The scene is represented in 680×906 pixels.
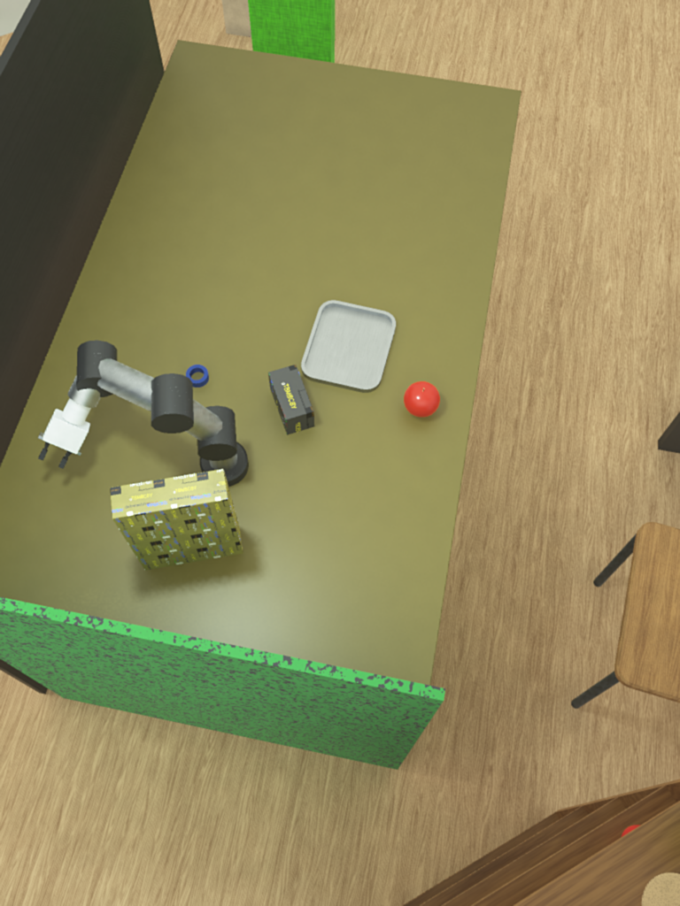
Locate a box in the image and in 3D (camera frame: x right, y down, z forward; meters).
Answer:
(178,518), at (-0.284, 0.116, 1.499)

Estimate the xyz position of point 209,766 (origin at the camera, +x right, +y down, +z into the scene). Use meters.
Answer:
(-0.365, 0.878, 2.386)

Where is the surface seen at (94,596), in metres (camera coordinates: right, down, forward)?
(-0.482, 0.282, 1.675)

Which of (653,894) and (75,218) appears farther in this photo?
(75,218)

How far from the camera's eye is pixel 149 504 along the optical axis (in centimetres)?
145.7

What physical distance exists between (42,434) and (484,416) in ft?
5.305

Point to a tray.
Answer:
[349, 346]

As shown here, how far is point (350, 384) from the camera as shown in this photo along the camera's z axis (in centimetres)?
187.1

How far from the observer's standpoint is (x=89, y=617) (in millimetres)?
1450

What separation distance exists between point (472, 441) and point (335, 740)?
1139mm

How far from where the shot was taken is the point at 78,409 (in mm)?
1642

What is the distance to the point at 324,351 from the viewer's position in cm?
192.3

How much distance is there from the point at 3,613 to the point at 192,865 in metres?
1.157

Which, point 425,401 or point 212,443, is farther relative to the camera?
point 425,401

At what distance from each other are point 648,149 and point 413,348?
207.0 cm

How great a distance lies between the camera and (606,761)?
94.47 inches

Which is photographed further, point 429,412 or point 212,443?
point 429,412

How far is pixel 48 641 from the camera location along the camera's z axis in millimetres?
1654

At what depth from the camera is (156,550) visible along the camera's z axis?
5.298 feet
